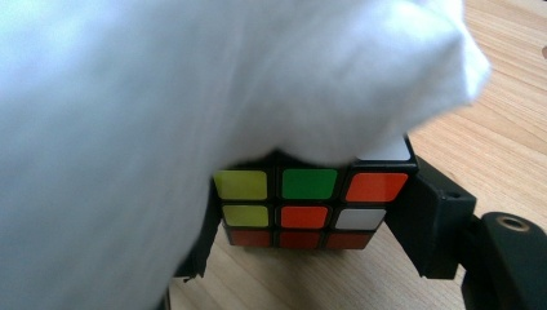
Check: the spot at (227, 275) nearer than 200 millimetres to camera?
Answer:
Yes.
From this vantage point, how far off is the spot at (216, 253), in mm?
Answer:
It's roughly 122 millimetres from the lens.
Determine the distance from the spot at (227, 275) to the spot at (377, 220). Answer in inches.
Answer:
My estimate is 2.6 inches.
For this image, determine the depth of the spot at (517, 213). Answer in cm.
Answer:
Depth: 13.3 centimetres.
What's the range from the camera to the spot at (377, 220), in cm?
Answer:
Roughly 8.6 centimetres from the viewpoint.
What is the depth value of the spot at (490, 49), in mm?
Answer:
Approximately 213 millimetres.
